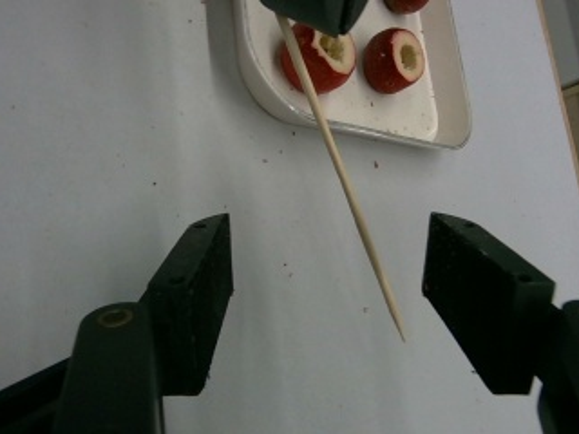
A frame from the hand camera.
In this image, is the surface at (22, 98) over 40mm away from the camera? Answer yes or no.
yes
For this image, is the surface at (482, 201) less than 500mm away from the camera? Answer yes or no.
yes
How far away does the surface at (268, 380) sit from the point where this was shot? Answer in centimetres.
around 13.7cm
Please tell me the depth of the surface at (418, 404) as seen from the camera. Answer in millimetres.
around 180mm
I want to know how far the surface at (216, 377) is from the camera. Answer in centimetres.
around 12.6cm
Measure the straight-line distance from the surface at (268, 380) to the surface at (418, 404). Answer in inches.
around 3.4in
